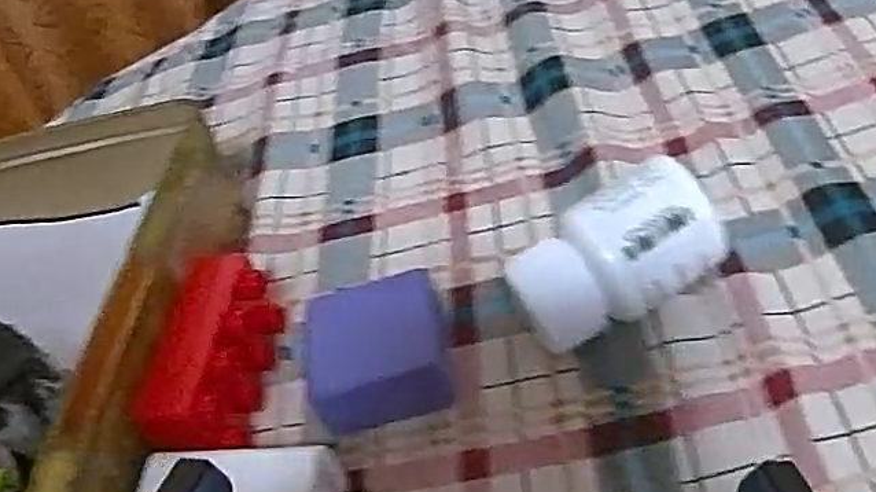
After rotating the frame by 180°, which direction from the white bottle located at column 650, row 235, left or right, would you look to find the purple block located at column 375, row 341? Right
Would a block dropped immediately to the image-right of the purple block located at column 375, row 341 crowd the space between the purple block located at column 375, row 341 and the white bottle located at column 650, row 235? Yes
